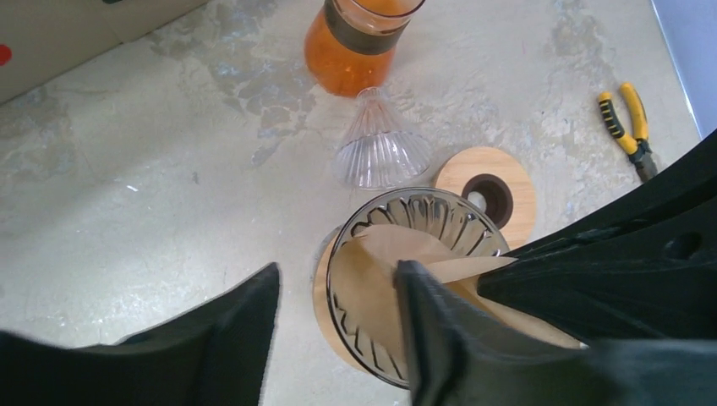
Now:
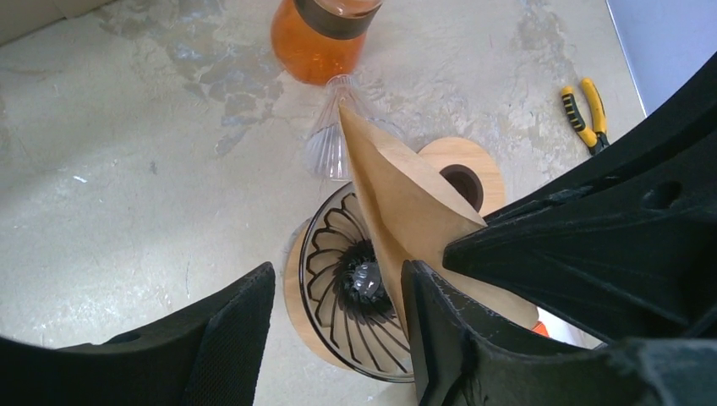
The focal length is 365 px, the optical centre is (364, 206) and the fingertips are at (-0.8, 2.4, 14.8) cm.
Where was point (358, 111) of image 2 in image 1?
[386, 123]
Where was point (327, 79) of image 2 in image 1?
[358, 92]
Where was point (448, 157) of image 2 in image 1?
[477, 167]
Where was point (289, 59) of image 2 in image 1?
[321, 73]
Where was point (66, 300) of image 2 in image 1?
[119, 298]
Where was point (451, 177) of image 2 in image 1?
[479, 185]
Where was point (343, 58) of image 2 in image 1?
[373, 72]
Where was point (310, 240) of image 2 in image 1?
[338, 250]
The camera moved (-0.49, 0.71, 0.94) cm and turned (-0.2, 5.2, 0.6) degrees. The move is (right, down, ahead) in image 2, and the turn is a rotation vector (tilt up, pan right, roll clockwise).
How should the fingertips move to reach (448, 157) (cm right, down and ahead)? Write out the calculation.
In image 1: (477, 167)
Lens distortion: small
With the camera's turn undone = (477, 167) rotated by (0.2, -5.2, -0.6) degrees = (441, 166)
Shift in y = 166 - 157 = 9 px, too small to triangulate
Depth by eye ~ 37.8 cm
Right of the camera = (x - centre x) * depth / focal length = (448 - 364) * 37.8 / 365 = 8.7 cm
Down from the camera = (y - centre y) * depth / focal length = (157 - 206) * 37.8 / 365 = -5.1 cm
Offset = (right, down, depth) - fingertips = (8.7, -5.1, 37.8) - (-0.8, 2.4, 14.8) = (9.5, -7.5, 23.0) cm
If I closed now, would that point be between the fingertips? no
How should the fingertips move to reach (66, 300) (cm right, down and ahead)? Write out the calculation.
In image 1: (119, 298)
Lens distortion: small
With the camera's turn undone = (119, 298) rotated by (0.2, -5.2, -0.6) degrees = (69, 306)
Shift in y = 306 - 300 = 6 px, too small to triangulate
Depth by eye ~ 27.9 cm
Right of the camera ~ -23.2 cm
Down from the camera ~ 7.3 cm
Offset = (right, down, depth) - fingertips = (-23.2, 7.3, 27.9) - (-0.8, 2.4, 14.8) = (-22.4, 4.9, 13.1) cm
If I closed now, would that point be between the fingertips? no
